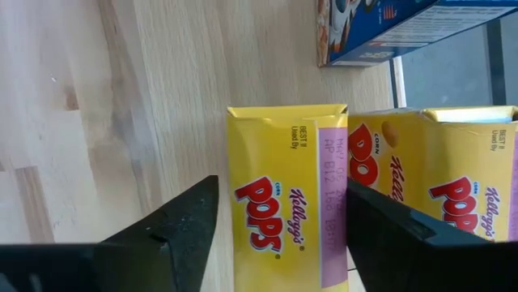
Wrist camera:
Need to move the gripper away from the blue cereal box at pixel 371,29 — which way sideways should it go?
a: left b: right

a: left

Horizontally in the photo, is the path from the yellow cereal box at pixel 286,139 to the blue cereal box at pixel 371,29 to the right or to the left?
a: left b: right

b: right

In the image, does the yellow cereal box at pixel 286,139 appear up or down from the blue cereal box at pixel 371,29?
a: up b: down

b: down

Using the yellow cereal box at pixel 286,139 as the baseline, is the blue cereal box at pixel 371,29 farther from the camera or closer to it?
a: farther b: closer

a: farther

